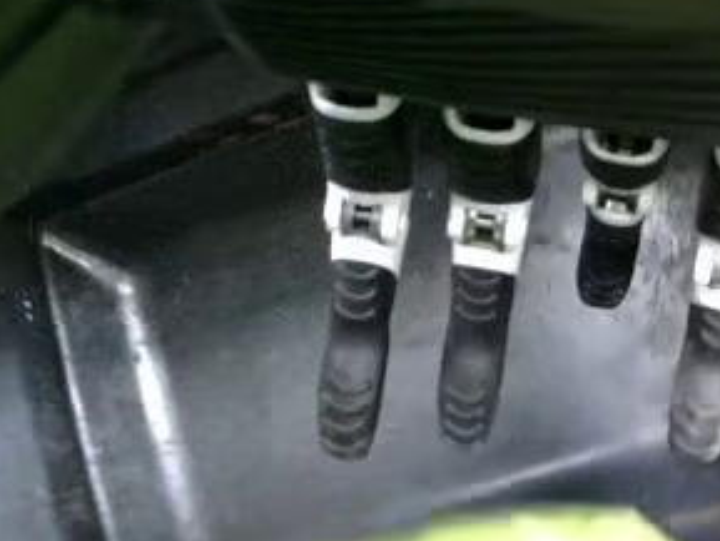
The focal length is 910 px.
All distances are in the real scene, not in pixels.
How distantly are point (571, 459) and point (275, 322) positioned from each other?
0.429 ft

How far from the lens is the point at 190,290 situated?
38.6 cm

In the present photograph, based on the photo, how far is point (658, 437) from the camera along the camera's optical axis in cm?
32.2

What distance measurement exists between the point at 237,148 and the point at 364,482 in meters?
0.145

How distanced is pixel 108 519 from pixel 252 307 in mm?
104

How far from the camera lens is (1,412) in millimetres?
329

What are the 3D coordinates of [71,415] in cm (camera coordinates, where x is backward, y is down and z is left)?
(-36.0, 5.7, 11.8)

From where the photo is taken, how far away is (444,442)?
0.348 m

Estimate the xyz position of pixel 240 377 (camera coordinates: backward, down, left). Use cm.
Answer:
(-37.6, 4.4, 5.0)

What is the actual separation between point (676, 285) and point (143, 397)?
221 millimetres

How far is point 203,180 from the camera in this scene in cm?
38.2

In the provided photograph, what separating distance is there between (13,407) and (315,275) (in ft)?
0.425

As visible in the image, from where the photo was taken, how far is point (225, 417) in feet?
1.230

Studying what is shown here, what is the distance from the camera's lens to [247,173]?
37.8 cm

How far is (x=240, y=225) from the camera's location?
1.246ft

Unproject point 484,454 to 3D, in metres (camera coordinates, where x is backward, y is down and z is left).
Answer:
(-0.343, 0.071, -0.047)

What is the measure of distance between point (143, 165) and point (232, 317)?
0.239 feet

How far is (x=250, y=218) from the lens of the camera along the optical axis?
0.379 metres
